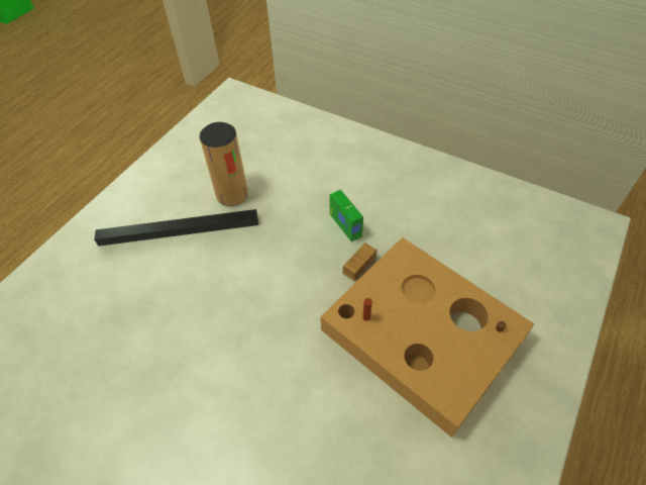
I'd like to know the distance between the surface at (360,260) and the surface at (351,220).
about 6 cm
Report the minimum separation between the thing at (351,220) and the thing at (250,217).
about 11 cm
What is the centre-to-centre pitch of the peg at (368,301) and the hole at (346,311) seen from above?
about 3 cm
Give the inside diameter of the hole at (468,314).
about 5 cm
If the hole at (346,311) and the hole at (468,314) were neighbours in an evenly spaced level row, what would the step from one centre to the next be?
about 16 cm
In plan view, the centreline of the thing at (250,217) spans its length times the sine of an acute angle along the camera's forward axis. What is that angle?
about 9 degrees
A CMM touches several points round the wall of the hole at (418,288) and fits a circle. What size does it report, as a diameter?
about 4 cm
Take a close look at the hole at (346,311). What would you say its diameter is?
about 2 cm
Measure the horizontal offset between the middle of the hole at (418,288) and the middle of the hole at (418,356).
about 10 cm
